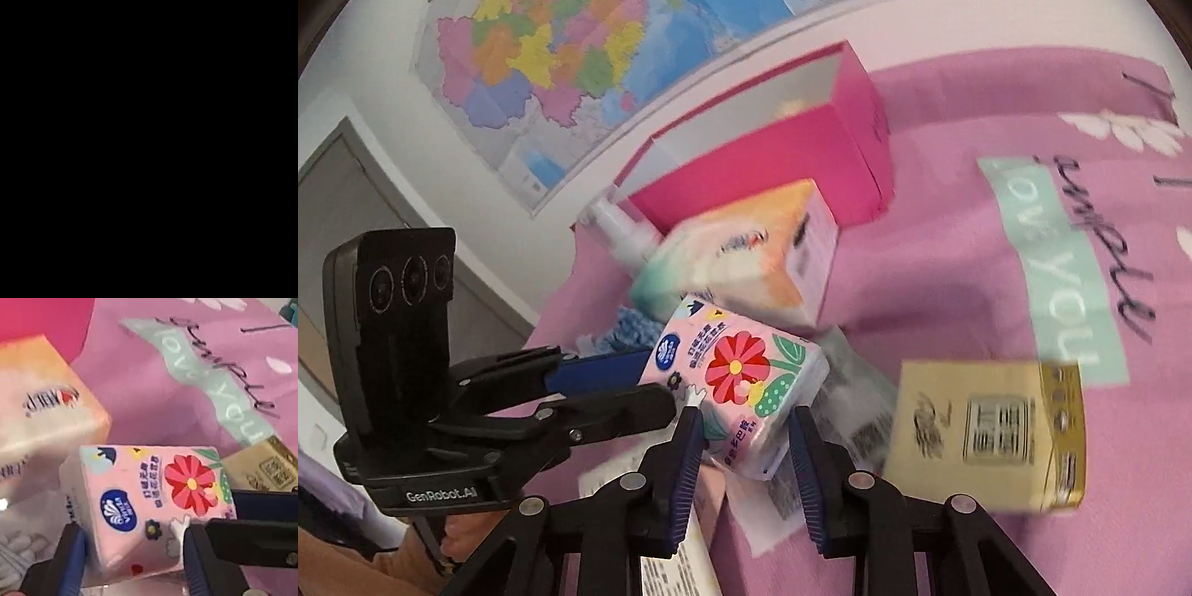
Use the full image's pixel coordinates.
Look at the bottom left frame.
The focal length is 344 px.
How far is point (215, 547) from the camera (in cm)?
12.8
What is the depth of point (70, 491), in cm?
13.8
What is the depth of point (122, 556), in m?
0.12
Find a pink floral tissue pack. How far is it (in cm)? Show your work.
Pixel: (155, 505)
Opposite edges: (140, 445), (163, 573)
Span in the image = √((163 − 140)² + (573 − 445)²) = 130 px
True span ≈ 5.3 cm
Depth = focal length × true span / span in the image = 344 × 5.3 / 130 = 14.0 cm
